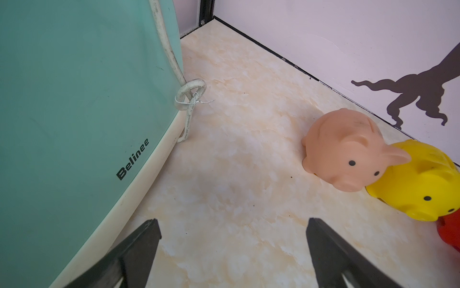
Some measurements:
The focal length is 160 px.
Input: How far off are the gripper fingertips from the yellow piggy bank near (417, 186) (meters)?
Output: I estimate 0.301 metres.
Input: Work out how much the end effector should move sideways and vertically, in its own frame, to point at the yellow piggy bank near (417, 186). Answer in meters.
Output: Move 0.268 metres right and 0.074 metres down.
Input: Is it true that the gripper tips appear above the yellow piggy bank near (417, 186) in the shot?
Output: No.
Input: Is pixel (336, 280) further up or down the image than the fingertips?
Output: Pixel (336, 280) is further down in the image.
